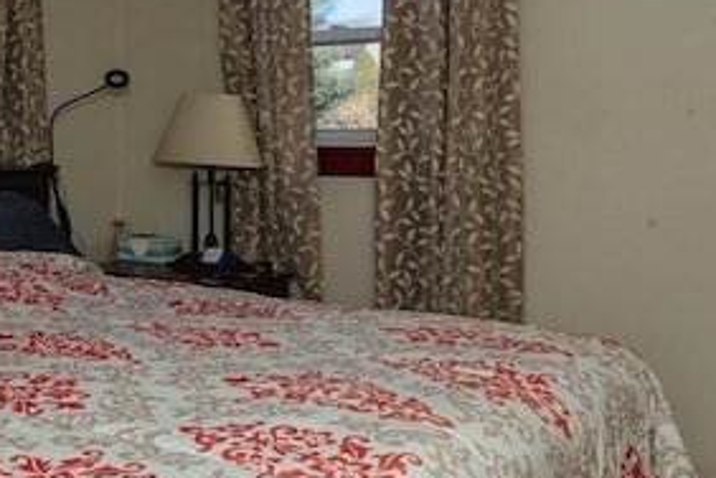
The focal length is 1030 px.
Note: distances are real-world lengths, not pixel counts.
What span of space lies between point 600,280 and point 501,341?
1211mm

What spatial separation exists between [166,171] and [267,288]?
88cm

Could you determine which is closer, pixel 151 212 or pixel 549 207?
pixel 549 207

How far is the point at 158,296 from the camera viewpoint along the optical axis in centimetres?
290

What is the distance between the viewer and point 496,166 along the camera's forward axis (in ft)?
11.7

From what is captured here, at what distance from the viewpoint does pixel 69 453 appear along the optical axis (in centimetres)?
149

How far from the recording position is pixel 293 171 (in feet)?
12.8

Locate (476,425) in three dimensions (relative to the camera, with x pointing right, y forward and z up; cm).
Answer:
(19, 177, -31)

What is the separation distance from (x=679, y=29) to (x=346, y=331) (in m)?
1.60

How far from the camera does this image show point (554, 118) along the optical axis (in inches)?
140

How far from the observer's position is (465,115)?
11.7 ft

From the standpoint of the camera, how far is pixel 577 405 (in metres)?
2.06

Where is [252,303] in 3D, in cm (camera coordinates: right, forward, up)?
(-29, 282, -18)

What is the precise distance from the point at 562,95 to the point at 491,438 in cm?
200

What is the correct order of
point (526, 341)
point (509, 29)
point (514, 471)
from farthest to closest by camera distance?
point (509, 29), point (526, 341), point (514, 471)

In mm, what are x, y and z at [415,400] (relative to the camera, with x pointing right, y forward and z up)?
(96, 1846, -283)

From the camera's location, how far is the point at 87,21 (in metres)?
4.17

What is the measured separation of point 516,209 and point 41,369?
196 cm

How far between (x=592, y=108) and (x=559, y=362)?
1.48 m

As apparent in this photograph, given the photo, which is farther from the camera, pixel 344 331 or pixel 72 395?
pixel 344 331

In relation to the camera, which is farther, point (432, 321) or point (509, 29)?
point (509, 29)

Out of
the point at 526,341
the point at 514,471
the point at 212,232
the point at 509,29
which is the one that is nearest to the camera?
the point at 514,471

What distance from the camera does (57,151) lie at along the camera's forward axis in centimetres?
406
